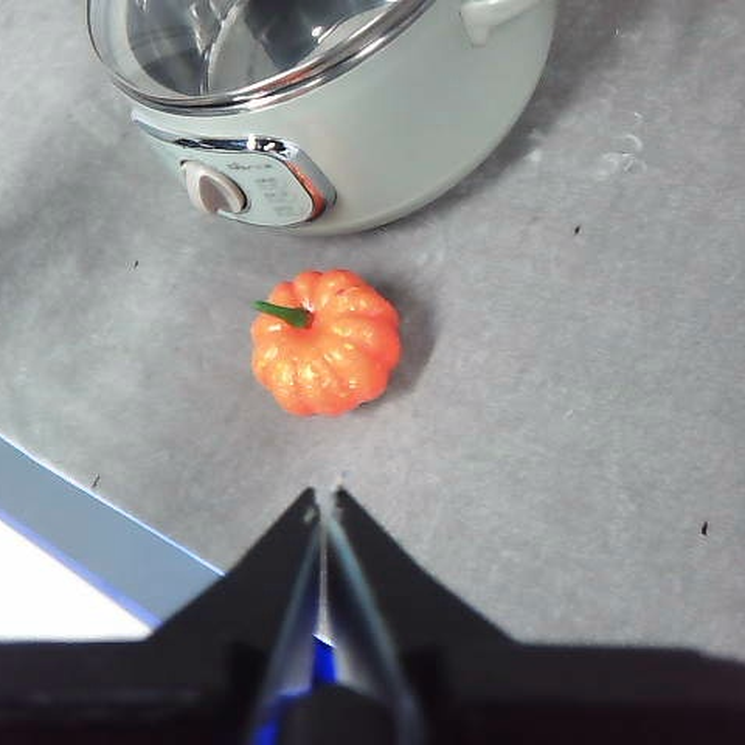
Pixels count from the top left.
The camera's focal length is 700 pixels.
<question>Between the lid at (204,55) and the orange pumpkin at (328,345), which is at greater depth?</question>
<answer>lid</answer>
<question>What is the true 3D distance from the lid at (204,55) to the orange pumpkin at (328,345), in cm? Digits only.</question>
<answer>23.9</answer>
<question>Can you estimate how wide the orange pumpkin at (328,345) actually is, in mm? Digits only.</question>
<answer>80</answer>
